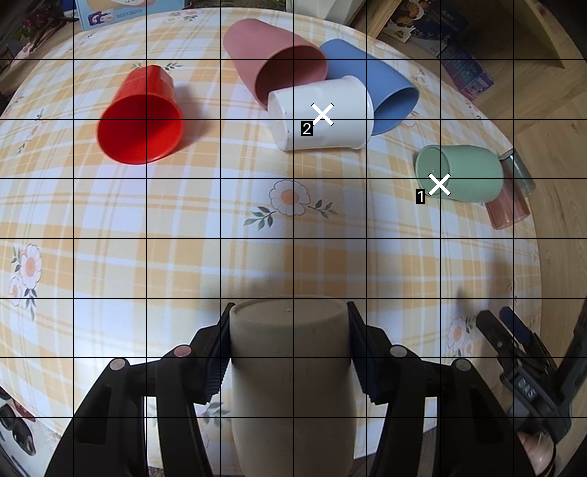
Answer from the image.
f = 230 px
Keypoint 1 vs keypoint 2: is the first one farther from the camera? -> yep
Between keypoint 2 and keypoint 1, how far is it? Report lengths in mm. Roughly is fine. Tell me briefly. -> Roughly 135 mm.
